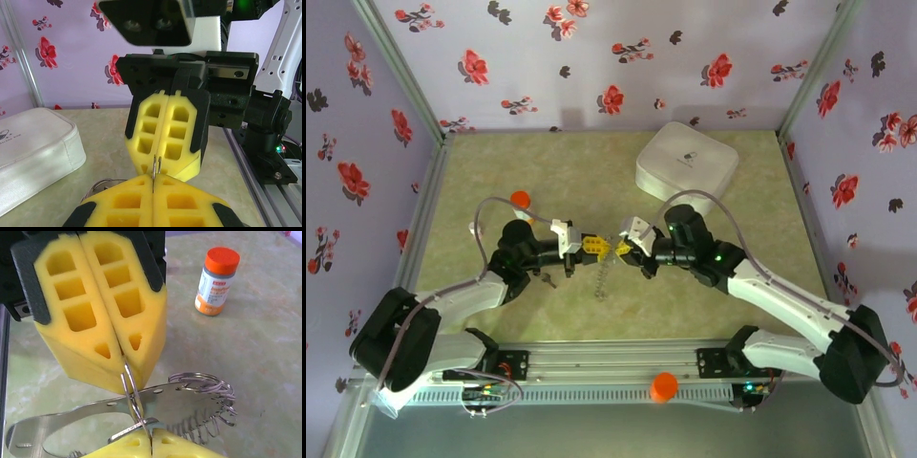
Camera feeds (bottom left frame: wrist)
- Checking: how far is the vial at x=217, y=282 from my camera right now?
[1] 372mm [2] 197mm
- 1
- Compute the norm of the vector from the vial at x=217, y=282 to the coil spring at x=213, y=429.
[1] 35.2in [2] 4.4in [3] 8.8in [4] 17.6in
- 3
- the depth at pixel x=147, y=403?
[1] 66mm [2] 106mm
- 2
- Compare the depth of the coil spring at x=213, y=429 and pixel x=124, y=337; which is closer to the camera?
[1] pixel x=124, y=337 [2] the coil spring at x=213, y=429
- 1
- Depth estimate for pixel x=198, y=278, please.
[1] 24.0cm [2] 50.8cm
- 2
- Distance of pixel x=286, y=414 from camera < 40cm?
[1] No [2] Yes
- 2
